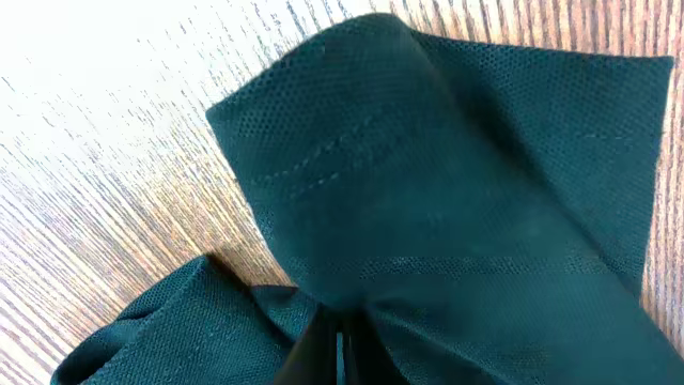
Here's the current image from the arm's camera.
The three-part move needed to put the fingertips on the cloth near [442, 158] is 24 mm to the right, 44 mm up and 5 mm forward.
